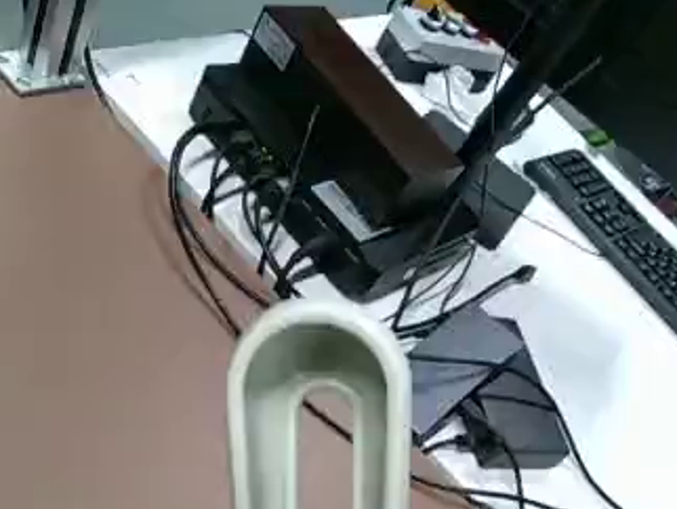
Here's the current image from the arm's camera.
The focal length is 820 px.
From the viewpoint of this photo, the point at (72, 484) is 505 millimeters away.
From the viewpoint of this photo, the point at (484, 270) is 878 millimeters away.
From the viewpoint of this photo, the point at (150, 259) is 668 millimeters away.
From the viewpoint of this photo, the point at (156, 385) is 585 millimeters away.
